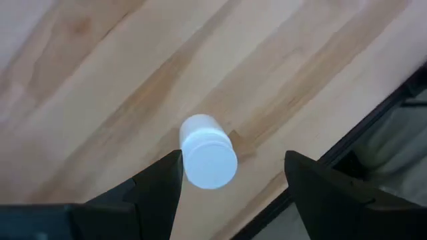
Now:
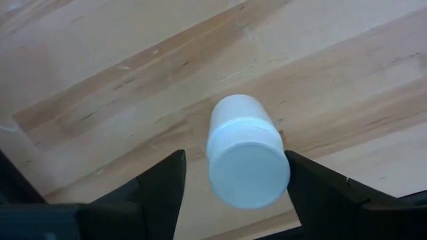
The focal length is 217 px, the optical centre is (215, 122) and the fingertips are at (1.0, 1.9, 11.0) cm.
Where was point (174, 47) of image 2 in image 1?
[133, 103]
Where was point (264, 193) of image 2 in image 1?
[222, 175]
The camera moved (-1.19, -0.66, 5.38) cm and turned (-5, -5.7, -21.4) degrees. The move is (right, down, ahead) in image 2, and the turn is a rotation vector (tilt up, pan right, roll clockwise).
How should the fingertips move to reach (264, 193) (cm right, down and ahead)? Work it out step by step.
In image 1: (222, 175)
Lens distortion: small
Corrected for the turn = (222, 175) rotated by (5, 5.7, 21.4) degrees = (227, 159)
Disparity in x = 227 - 264 = -37 px
Pixels from centre = 227 - 215 = 12 px
Depth = (focal length * move right - pixels from centre * move ahead) / disparity = (217 * (-1.19) - 12 * 5.38) / (-37) = (-258.23 - 64.56) / (-37) = -322.79 / (-37) = 8.7 cm
Right of the camera = (x - centre x) * depth / focal length = (264 - 215) * 8.7 / 217 = 2.0 cm
Down from the camera = (y - centre y) * depth / focal length = (193 - 122) * 8.7 / 217 = 2.8 cm
From the fingertips = (right, down, depth) - fingertips = (2.0, 2.8, 8.7) - (1.0, 1.9, 11.0) = (1.0, 0.9, -2.3) cm
Between the fingers? yes
